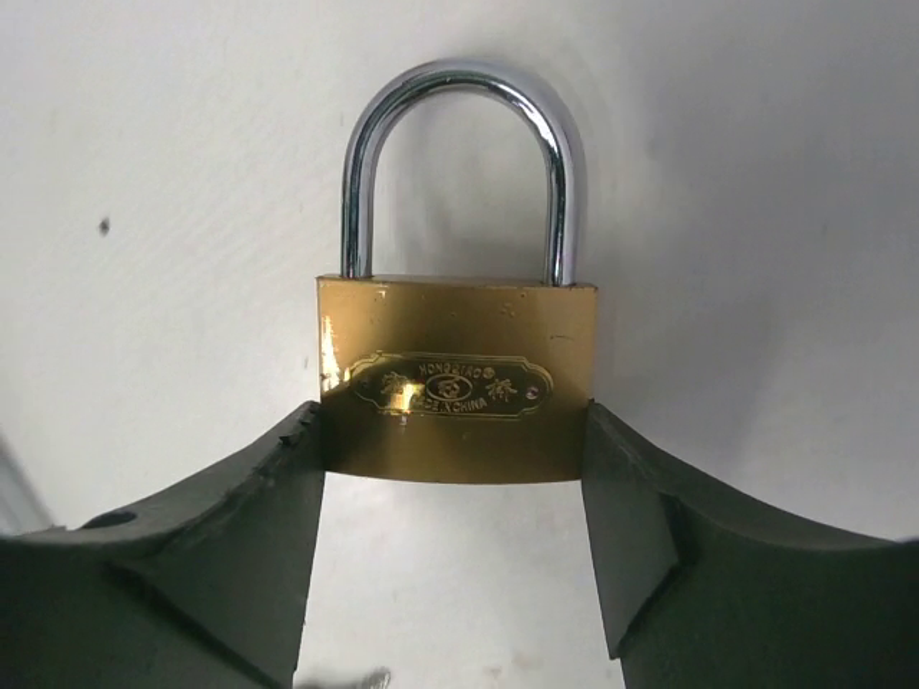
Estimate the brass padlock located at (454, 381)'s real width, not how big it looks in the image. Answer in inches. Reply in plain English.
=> The width across the brass padlock located at (454, 381) works out to 2.2 inches.
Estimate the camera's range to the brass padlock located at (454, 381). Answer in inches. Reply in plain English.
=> Relative to the camera, the brass padlock located at (454, 381) sits at a depth of 5.2 inches.
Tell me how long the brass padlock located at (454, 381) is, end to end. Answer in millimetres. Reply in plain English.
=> End to end, the brass padlock located at (454, 381) spans about 98 millimetres.
